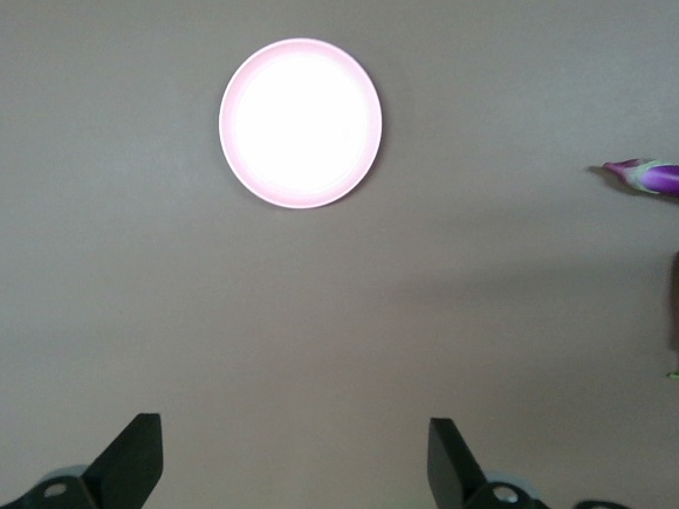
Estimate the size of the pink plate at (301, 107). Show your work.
Real span ≈ 19.8 cm
Edges: (300, 39), (300, 207)
Apparent span = 207 - 39 = 168 px
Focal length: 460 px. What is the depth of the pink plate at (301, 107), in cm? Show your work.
Depth = focal length · real span / apparent span = 460 · 19.8 / 168 = 54.2 cm
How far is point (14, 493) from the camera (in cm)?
70.1
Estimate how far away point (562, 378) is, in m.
0.619
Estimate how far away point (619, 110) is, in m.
0.548
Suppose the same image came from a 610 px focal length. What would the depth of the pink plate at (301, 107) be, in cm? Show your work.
Depth = focal length · real span / apparent span = 610 · 19.8 / 168 = 71.9 cm
